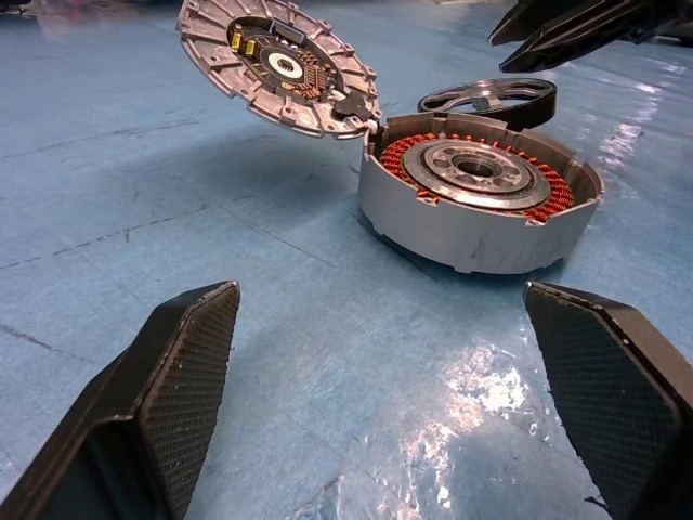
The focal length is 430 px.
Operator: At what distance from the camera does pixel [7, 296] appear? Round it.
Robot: 13 centimeters
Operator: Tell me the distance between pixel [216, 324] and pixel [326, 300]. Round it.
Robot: 6 centimeters
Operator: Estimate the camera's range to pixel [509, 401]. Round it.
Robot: 12 centimeters
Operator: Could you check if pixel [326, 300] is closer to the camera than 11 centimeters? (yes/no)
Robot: no
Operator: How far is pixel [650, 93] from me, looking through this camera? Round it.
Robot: 46 centimeters
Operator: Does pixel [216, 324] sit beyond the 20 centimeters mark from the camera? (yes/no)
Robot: no
